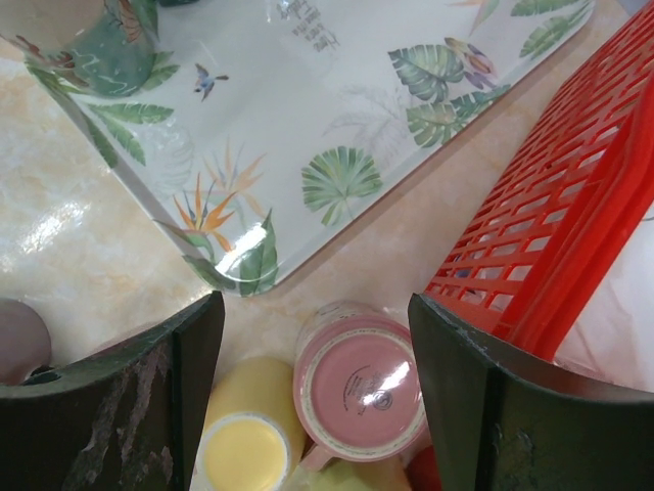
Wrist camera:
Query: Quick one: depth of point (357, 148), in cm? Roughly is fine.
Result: 35
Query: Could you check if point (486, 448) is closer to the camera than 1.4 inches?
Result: No
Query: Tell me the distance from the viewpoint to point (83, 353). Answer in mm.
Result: 334
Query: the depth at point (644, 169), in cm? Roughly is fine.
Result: 12
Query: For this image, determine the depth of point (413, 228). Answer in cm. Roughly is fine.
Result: 36
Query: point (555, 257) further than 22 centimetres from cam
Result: No
